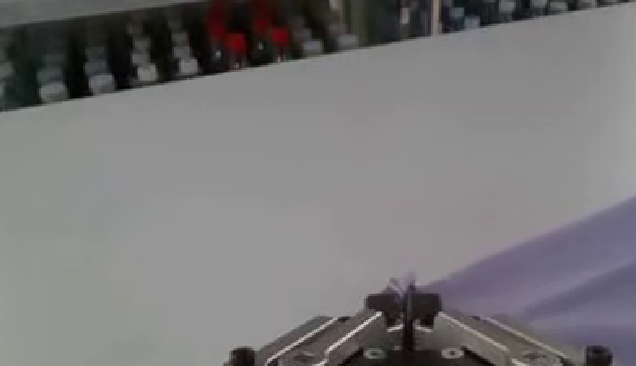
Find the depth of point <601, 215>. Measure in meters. The depth is 0.268 m.
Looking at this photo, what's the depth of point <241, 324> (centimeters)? Roughly 23.1 cm from the viewpoint.
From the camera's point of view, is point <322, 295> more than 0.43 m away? no
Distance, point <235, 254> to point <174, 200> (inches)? Best guess: 2.2 in.
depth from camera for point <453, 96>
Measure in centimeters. I'd estimate 37.2 cm.
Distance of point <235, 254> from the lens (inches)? Around 10.3 in.
